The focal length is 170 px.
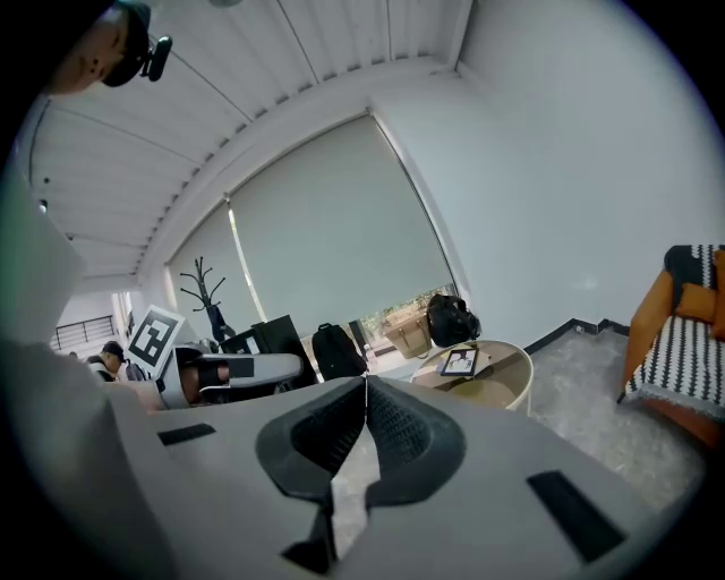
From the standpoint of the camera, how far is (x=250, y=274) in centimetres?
165.2

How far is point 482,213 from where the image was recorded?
1.072 metres

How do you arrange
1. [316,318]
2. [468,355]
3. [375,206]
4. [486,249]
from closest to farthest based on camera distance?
[468,355]
[486,249]
[375,206]
[316,318]

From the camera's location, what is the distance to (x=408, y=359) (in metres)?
1.320

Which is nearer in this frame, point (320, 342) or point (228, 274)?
point (320, 342)

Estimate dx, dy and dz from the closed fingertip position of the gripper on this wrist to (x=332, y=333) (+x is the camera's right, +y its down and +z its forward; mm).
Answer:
(-266, 316, 1347)

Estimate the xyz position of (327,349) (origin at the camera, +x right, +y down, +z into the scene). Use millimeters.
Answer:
(-303, 493, 1390)

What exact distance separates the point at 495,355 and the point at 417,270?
87.6cm

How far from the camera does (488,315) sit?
111.5 cm

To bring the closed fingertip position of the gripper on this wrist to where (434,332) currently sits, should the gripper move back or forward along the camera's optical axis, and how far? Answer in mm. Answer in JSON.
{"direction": "forward", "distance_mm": 1095}

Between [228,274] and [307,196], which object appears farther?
[228,274]

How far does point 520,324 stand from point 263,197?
272.3 cm

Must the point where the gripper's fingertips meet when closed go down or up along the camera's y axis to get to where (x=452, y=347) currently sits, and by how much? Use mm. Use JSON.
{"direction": "down", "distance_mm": 332}

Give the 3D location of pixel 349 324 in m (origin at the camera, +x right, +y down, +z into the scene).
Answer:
(-0.133, 0.311, 1.579)

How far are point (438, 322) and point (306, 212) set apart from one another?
1.502m

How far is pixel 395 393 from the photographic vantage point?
0.269ft

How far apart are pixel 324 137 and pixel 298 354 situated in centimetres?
214.3

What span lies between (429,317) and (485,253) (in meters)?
0.643

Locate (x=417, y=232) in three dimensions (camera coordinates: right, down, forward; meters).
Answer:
(0.464, -0.507, 1.394)

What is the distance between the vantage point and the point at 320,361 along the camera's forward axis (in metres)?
1.353

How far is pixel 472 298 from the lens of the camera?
115.0 cm

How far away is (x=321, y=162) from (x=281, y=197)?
54.0 cm

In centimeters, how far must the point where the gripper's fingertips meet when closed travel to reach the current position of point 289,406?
4.9

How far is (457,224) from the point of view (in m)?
1.113

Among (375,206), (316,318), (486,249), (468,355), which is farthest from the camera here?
(316,318)

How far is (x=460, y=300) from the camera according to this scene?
121.0 cm
